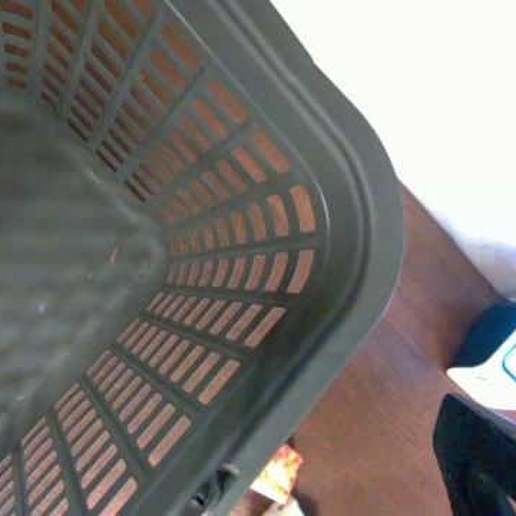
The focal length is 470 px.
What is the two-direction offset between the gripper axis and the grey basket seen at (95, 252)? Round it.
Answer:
0.10 m to the left / 0.11 m down
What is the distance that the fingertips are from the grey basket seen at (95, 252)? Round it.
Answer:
0.34 m
